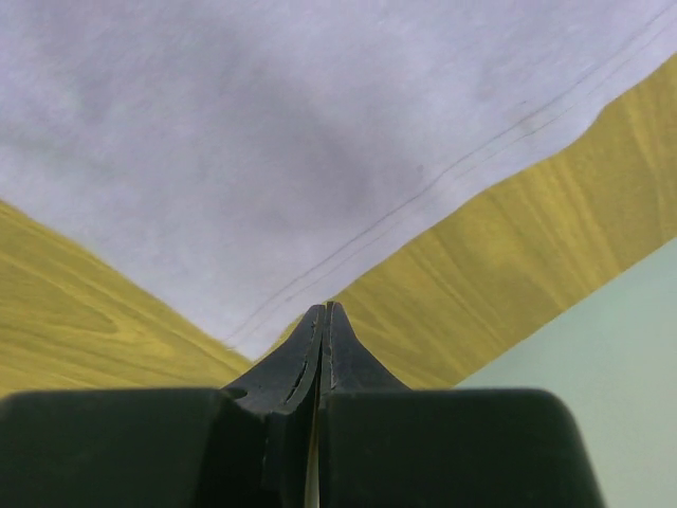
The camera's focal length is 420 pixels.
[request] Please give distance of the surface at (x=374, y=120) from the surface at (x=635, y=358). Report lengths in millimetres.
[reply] Around 214mm.
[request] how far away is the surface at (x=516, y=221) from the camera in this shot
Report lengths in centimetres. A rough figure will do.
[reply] Looks like 21cm.
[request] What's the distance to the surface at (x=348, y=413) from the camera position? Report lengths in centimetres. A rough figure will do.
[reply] It's about 3cm away.
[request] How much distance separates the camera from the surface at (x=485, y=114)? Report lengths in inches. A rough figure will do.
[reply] Approximately 7in.
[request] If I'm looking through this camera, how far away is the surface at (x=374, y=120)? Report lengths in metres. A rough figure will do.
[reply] 0.16m.
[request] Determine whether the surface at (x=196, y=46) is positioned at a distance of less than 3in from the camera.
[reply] no
